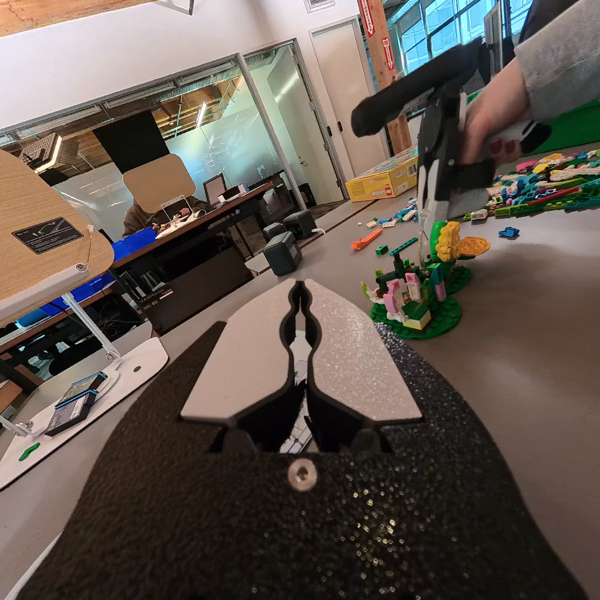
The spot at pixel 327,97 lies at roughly 412 cm from the camera.
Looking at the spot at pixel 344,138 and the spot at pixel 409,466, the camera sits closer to the spot at pixel 409,466.
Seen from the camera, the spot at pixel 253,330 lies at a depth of 9 cm.
